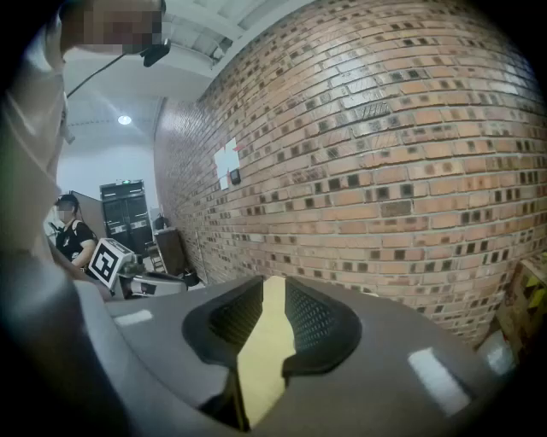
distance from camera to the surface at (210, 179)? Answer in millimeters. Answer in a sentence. The distance between the lens and the surface at (210, 179) is 1050 mm.
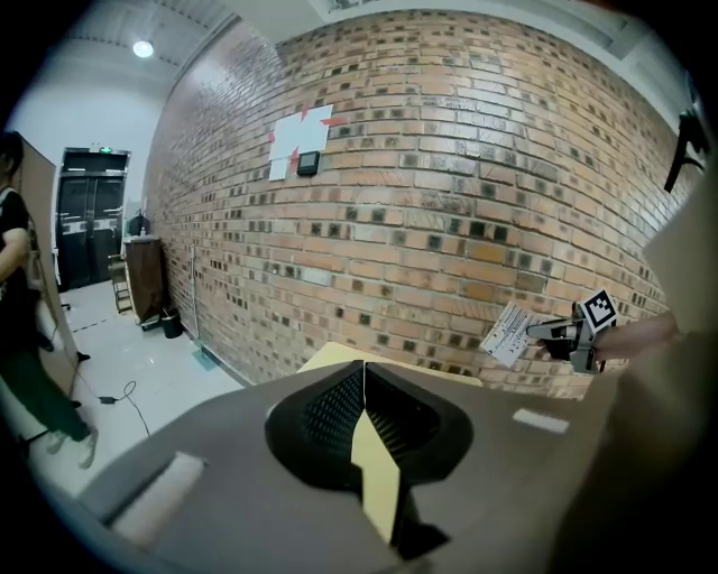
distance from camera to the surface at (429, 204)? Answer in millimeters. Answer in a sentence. The distance between the lens and the surface at (429, 204) is 456 mm.
